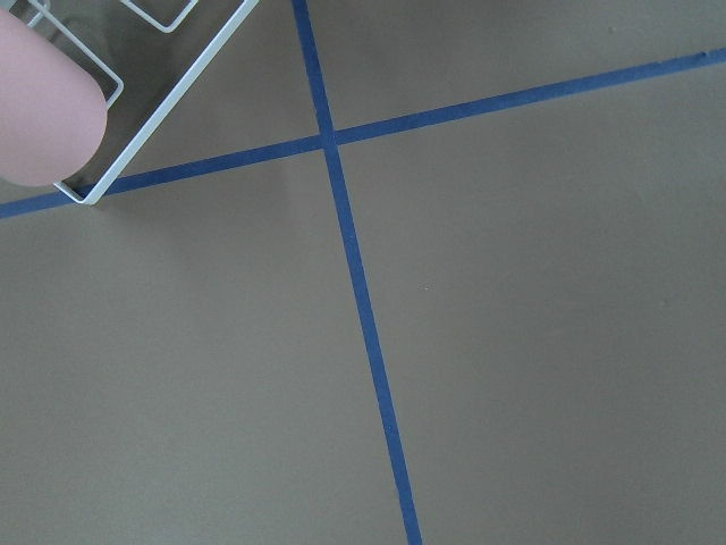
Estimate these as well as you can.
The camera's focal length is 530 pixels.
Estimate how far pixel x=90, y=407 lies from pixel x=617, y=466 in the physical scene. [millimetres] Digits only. 379
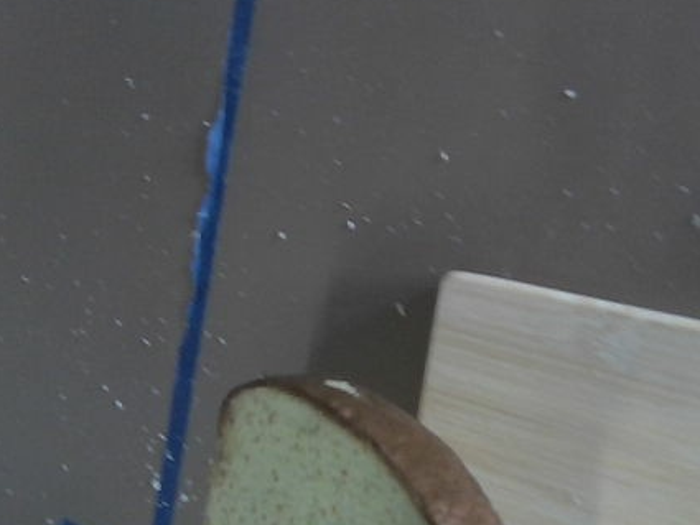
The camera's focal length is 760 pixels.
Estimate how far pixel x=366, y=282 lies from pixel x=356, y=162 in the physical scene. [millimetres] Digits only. 42
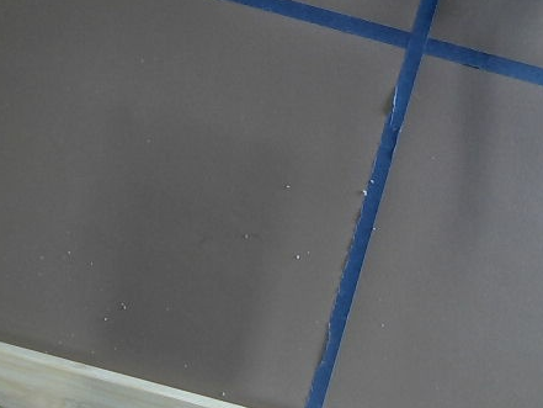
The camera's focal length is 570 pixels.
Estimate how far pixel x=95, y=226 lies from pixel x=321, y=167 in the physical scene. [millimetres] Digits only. 146
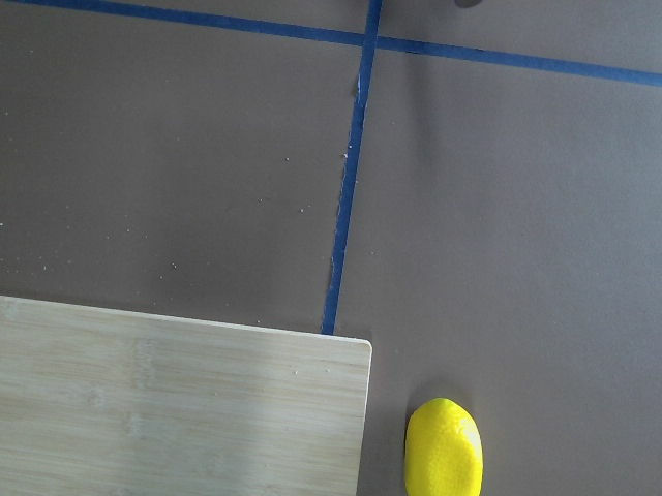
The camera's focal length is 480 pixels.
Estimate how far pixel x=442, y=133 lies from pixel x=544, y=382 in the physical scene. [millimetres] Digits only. 216
